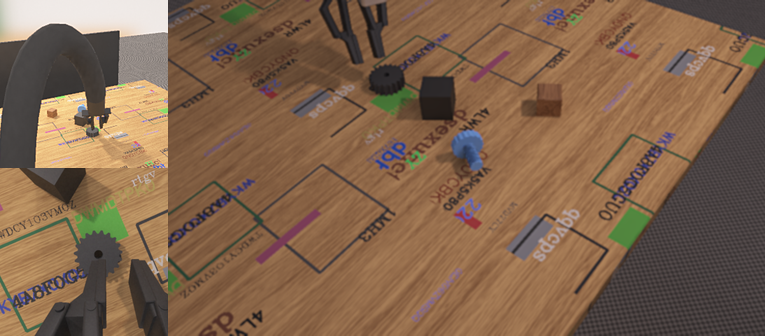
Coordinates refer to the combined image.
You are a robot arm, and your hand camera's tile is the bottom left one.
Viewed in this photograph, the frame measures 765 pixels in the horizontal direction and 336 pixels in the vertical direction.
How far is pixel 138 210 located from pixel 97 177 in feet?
0.199

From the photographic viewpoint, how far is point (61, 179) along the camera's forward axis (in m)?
0.103

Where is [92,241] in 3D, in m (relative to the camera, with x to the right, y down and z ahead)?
(0.009, -0.010, 0.120)

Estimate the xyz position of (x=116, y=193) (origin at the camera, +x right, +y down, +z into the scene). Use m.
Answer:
(0.038, -0.068, 0.133)

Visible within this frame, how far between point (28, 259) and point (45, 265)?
0.020 meters

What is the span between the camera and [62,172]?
9.9 centimetres

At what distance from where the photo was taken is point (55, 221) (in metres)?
0.143

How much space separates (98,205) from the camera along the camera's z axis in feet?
0.446

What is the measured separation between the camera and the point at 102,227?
0.447ft

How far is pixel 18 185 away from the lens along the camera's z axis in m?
0.146

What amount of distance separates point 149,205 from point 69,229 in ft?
0.322

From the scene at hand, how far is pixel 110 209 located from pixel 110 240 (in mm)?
41

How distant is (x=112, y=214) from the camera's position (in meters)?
0.134

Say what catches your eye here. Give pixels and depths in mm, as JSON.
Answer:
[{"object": "gear", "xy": [95, 245], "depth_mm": 120}]

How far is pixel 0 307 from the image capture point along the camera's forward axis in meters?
0.153
